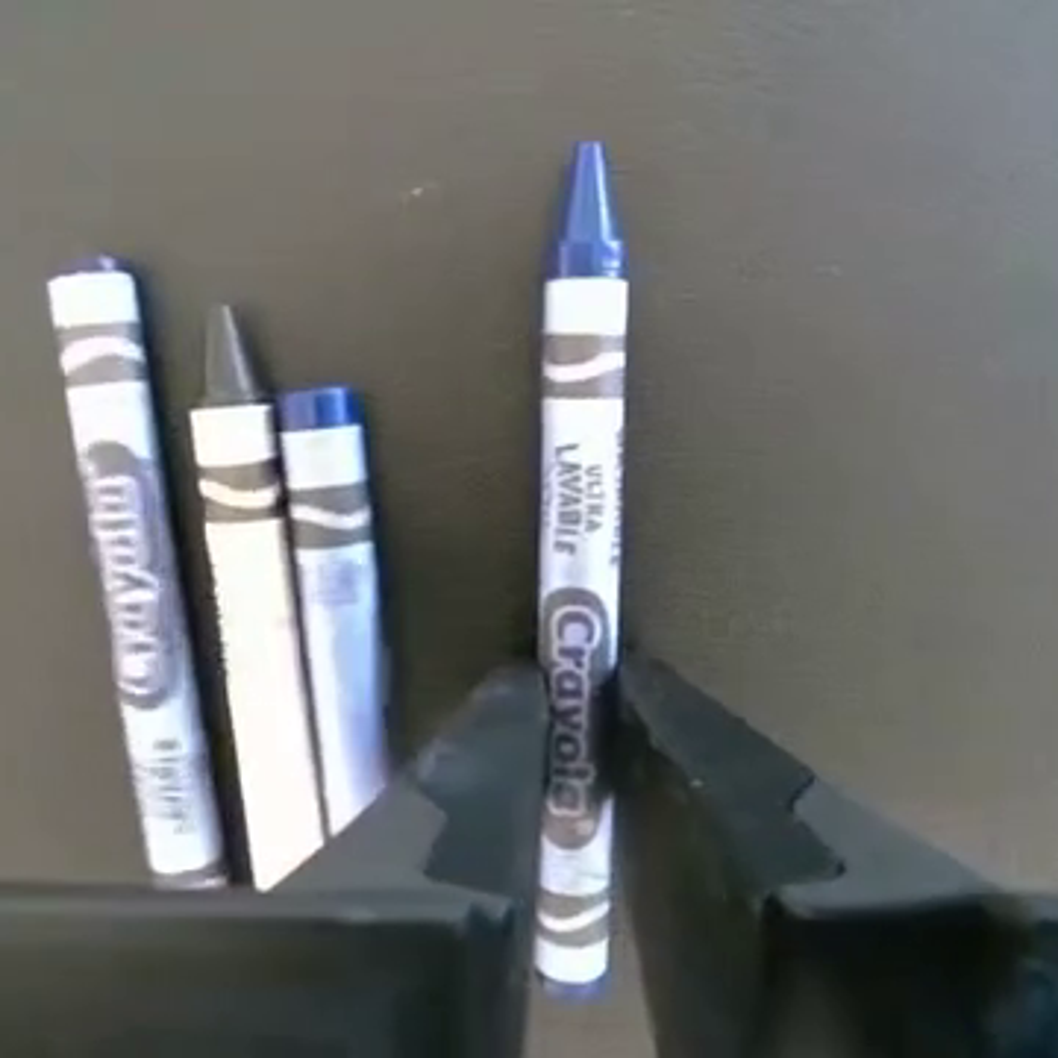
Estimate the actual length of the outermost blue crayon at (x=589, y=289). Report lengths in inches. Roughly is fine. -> 4
